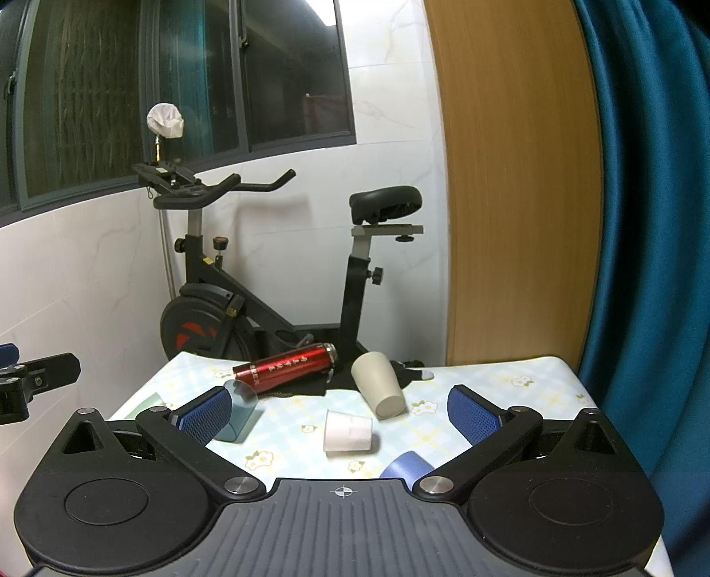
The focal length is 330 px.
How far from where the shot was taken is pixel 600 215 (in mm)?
483

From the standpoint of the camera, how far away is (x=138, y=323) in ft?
3.94

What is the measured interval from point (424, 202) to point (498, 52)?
72.7 centimetres

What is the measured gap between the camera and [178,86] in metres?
1.24

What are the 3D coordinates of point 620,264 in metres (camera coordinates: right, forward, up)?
(0.524, 0.475, 0.085)

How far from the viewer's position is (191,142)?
1322 mm

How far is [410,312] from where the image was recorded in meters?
1.31

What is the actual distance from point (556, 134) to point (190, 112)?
1564mm

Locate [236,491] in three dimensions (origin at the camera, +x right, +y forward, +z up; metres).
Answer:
(-0.021, 0.054, -0.035)

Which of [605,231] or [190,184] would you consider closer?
[605,231]

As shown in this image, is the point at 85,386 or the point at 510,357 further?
the point at 85,386

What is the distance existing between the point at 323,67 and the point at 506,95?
3.103 feet

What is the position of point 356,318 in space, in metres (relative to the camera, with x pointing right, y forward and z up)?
(0.027, 1.040, -0.031)

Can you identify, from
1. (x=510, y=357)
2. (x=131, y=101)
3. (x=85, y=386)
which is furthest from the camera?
(x=131, y=101)

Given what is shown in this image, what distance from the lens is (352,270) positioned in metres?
0.98

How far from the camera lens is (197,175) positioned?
4.211 feet

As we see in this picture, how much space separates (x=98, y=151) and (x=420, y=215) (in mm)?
1491

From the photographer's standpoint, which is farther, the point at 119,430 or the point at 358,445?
the point at 358,445

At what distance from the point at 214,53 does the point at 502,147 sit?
1478mm

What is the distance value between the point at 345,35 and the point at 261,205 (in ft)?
2.50

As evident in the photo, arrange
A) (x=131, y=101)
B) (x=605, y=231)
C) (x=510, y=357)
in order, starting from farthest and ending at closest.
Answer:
(x=131, y=101)
(x=510, y=357)
(x=605, y=231)

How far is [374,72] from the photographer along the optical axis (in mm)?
960

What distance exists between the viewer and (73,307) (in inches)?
34.29
